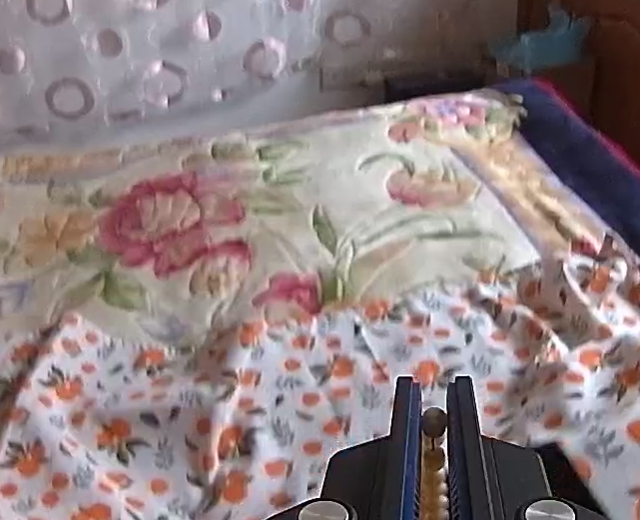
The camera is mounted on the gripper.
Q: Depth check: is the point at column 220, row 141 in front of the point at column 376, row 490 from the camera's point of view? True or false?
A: false
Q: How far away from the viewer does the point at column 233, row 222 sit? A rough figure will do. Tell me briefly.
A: Looks like 1.0 m.
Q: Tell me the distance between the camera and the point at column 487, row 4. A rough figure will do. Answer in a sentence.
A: It's roughly 2.0 m from the lens.
